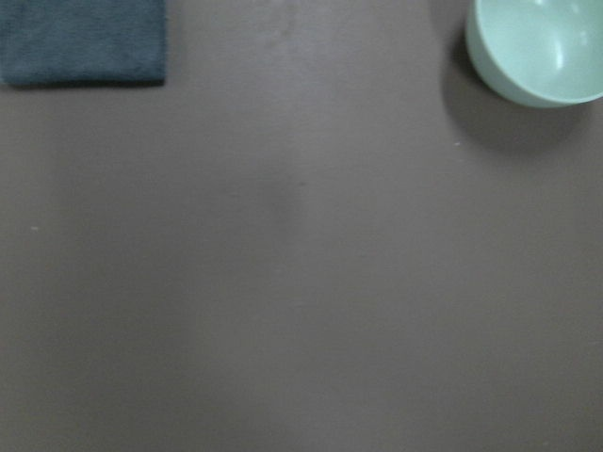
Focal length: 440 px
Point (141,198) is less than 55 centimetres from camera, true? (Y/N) Y
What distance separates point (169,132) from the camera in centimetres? approx. 34 centimetres
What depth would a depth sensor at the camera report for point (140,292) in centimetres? approx. 33 centimetres
